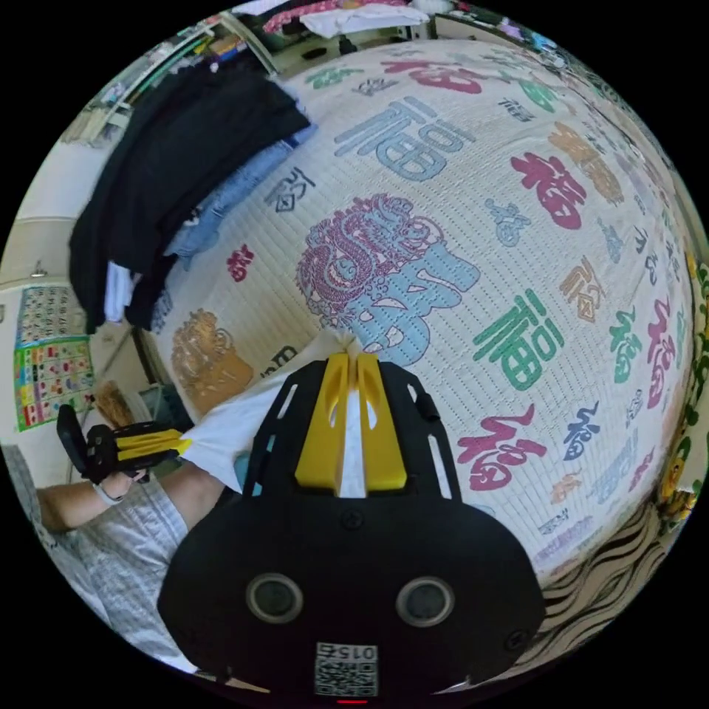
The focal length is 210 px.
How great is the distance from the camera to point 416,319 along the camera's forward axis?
16.1 centimetres

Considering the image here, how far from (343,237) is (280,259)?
6.4cm

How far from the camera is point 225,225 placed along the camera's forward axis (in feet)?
0.582

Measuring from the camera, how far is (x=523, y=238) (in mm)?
125

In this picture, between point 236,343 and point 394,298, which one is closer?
point 394,298

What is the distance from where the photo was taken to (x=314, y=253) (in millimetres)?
169

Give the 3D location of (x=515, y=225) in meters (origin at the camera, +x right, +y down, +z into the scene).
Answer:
(0.141, -0.119, 0.125)

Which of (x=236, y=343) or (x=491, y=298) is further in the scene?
(x=236, y=343)

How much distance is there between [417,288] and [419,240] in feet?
0.135

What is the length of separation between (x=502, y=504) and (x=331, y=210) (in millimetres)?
357

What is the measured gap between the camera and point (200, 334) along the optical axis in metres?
0.216

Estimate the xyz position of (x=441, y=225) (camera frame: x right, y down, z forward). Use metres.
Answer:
(0.072, -0.113, 0.142)

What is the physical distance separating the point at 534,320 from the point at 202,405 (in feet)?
1.285

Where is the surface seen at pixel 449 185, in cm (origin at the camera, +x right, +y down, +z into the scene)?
(8.3, -15.5, 13.1)

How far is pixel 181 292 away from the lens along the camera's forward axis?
0.698ft

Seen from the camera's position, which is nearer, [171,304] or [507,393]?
[507,393]

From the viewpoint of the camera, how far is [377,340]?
0.561ft

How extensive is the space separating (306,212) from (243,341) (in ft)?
0.475

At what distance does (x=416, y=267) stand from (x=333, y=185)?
0.113m

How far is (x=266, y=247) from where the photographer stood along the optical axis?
177 millimetres

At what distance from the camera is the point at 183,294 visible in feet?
0.696
